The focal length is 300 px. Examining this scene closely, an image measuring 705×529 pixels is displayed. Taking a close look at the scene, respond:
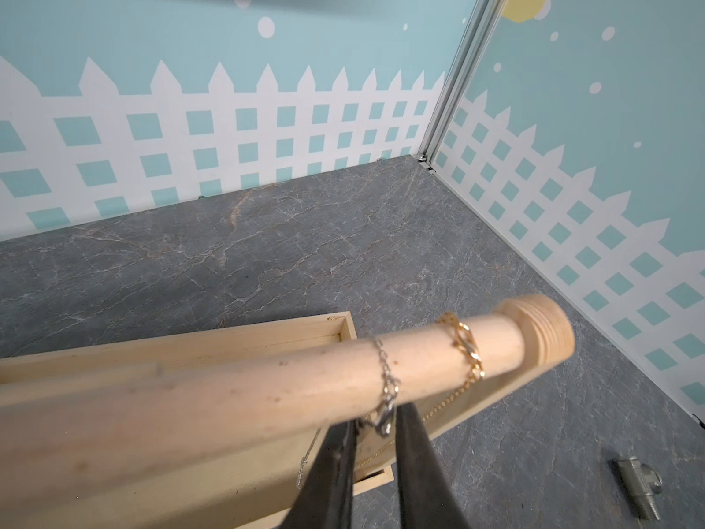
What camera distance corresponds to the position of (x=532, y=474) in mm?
304

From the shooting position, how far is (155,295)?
0.334 m

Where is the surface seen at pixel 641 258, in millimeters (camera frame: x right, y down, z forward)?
(462, -9, 442)

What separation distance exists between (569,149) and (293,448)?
1.903ft

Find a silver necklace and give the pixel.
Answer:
(386, 379)

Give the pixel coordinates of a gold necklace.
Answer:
(465, 348)

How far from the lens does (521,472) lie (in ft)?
0.994

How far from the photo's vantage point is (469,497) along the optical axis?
0.280 meters

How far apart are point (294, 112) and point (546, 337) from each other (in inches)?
18.46

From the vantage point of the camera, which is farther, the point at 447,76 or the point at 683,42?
the point at 447,76

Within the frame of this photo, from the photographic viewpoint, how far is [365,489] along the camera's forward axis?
0.790ft

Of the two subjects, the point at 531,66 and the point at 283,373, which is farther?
the point at 531,66

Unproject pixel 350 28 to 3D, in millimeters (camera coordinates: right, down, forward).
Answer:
(-2, -317, 416)

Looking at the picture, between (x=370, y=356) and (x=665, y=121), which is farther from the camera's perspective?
(x=665, y=121)

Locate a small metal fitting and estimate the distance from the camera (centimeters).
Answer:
(636,481), 30.4 centimeters

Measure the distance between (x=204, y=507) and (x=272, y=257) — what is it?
0.245 m

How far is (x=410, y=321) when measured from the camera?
0.387 metres

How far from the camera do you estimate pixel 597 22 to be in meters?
0.402

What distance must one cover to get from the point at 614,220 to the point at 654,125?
13.6 centimetres

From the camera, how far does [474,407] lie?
11.6cm
